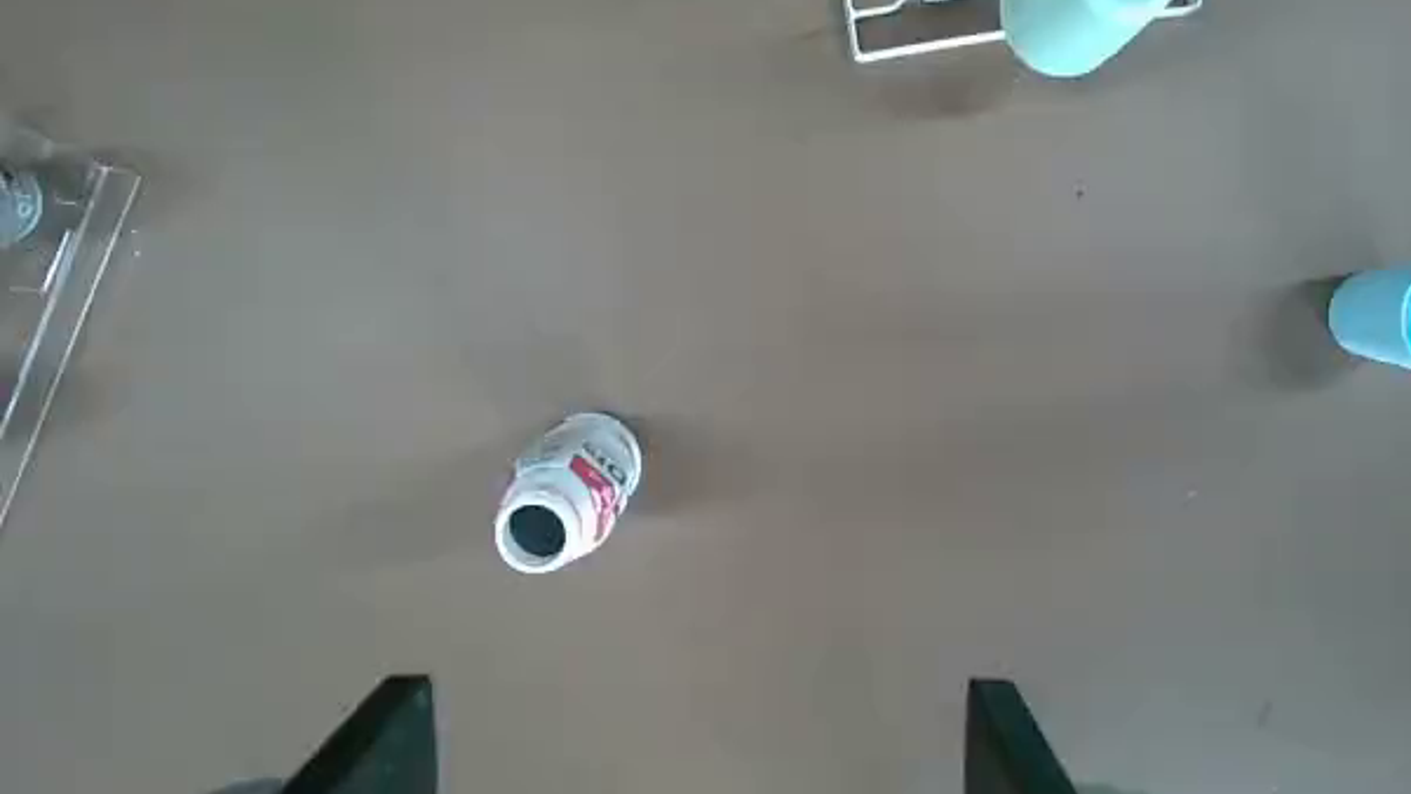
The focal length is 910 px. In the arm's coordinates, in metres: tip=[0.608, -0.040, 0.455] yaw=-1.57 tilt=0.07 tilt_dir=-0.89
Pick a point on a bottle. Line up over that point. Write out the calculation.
Bottle: pixel (562, 492)
Where the gripper would land: (716, 415)
Error right in the image ~ -0.073 m
Error up in the image ~ -0.018 m
Image right, in the arm's axes = (cos(yaw), sin(yaw)) = (cos(-1.57), sin(-1.57)) = (0.001, -1.000)
Image up, in the arm's axes = (-sin(yaw), cos(yaw)) = (1.000, 0.001)
Move = error right * image right + error up * image up = -0.073 * (0.001, -1.000) + (-0.018) * (1.000, 0.001) = (-0.018, 0.073) m
New position = tip + move = (0.608, -0.040) + (-0.018, 0.073) = (0.590, 0.033) m
Length of the move = sqrt((-0.018)**2 + 0.073**2) = 0.075 m
Lined up before moving (within 0.02 m)? 0.075 >= 0.02, so no
